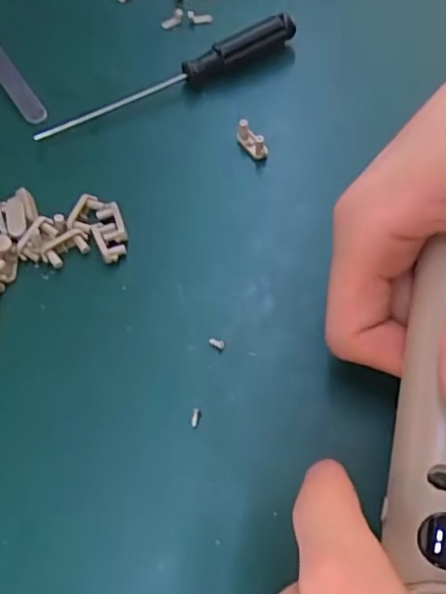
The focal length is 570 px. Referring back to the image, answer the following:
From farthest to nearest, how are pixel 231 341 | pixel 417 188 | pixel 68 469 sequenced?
pixel 231 341 > pixel 68 469 > pixel 417 188

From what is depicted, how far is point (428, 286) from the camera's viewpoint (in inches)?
7.05

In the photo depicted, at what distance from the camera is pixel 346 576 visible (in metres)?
0.098

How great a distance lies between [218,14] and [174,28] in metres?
0.025

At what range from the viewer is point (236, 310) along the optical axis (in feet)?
0.715

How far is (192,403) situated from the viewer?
0.662 ft

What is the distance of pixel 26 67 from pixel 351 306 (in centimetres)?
21.3

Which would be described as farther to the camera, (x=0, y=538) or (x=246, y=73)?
(x=246, y=73)

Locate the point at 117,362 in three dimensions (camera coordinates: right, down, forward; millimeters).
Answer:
(-38, 25, 212)

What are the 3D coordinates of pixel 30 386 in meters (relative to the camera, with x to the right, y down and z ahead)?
(-0.069, 0.033, 0.208)

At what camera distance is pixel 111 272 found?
0.760ft

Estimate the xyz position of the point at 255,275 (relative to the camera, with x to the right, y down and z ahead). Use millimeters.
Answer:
(13, -8, 225)

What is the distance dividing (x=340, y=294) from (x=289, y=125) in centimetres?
11.3

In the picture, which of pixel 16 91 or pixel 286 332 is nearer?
pixel 286 332

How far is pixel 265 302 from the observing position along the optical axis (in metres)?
0.218

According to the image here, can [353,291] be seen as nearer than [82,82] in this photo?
Yes

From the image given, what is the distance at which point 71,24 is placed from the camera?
314 millimetres

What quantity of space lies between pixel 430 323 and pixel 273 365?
0.190 feet

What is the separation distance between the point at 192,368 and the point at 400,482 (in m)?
0.088

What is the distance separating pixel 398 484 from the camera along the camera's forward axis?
0.145 meters

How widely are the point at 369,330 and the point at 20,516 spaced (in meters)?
0.127

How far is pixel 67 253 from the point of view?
23.7 centimetres

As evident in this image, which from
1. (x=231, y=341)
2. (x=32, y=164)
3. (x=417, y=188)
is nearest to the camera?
(x=417, y=188)
